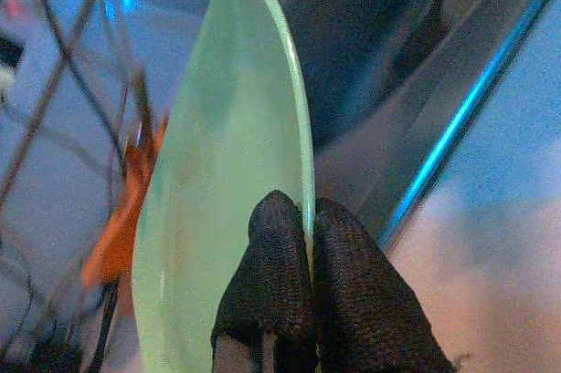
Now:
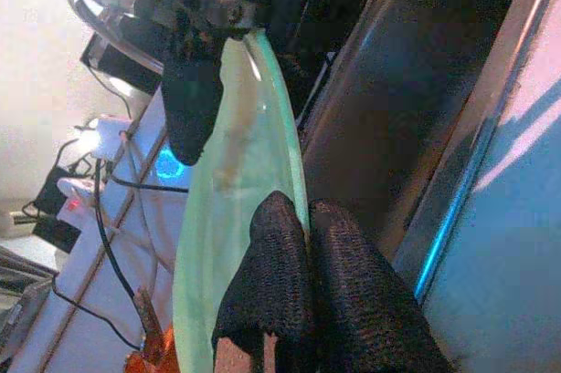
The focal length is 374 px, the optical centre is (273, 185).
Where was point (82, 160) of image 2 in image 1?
out of view
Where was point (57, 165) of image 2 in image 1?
out of view
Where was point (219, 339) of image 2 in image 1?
on the gripper
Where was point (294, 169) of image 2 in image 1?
moved
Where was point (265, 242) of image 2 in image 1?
on the gripper
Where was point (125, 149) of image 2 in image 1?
out of view
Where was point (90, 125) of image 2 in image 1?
out of view
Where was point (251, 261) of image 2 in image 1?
on the gripper
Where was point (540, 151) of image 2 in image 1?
out of view
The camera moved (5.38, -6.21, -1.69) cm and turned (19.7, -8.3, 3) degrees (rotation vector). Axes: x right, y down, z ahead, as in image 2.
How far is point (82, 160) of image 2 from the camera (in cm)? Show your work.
In image 1: out of view, so can't triangulate
Estimated depth ≈ 61.6 cm
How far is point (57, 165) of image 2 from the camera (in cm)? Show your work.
In image 1: out of view, so can't triangulate
Estimated depth ≈ 60.8 cm
